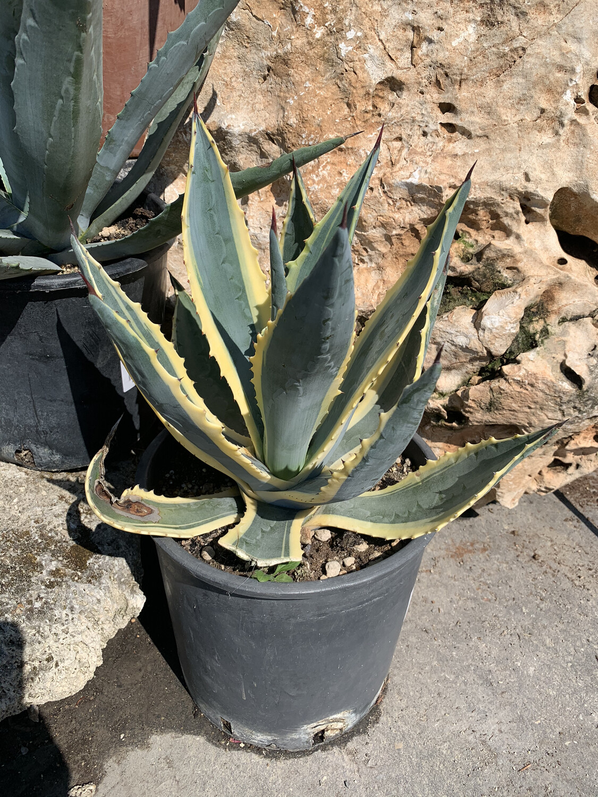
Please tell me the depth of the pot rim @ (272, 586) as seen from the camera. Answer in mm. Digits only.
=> 822
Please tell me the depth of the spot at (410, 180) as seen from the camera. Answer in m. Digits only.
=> 1.030
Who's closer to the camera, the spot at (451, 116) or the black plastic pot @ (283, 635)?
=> black plastic pot @ (283, 635)
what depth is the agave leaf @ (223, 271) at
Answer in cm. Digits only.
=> 86.2
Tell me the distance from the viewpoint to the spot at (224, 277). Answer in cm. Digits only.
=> 86.2
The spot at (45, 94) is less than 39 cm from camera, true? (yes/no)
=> No.
